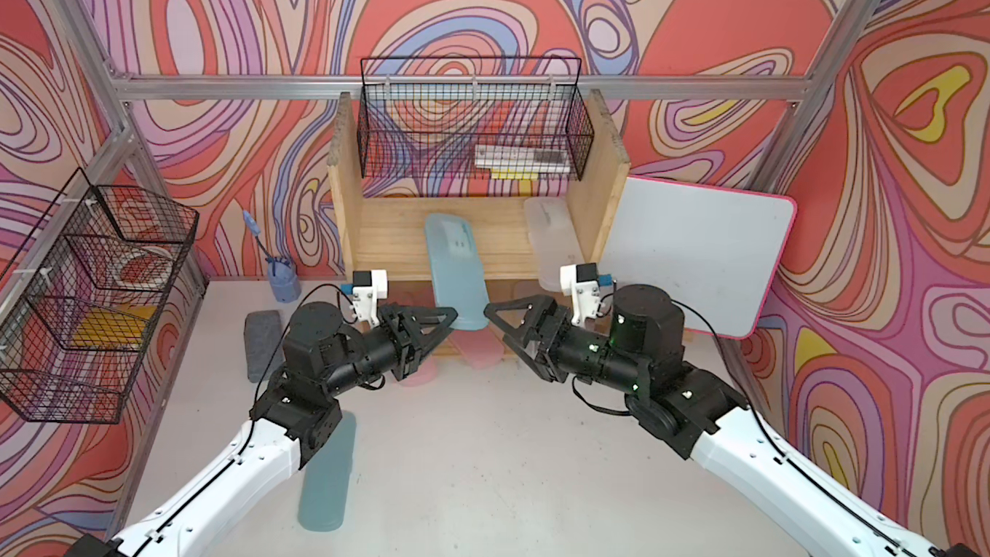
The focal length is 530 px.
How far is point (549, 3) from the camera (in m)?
0.848
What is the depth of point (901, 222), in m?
0.754
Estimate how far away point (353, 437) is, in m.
0.979
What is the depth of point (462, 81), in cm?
90.1
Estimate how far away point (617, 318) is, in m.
0.554
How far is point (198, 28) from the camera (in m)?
0.858
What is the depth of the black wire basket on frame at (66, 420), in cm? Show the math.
Edges: (14, 419), (118, 422)
Actual span ≈ 13.0 cm
Apparent span = √((118 - 14)² + (422 - 419)²) = 104 px
Distance from the camera = focal length × actual span / apparent span = 530 × 13.0 / 104 = 66.2 cm
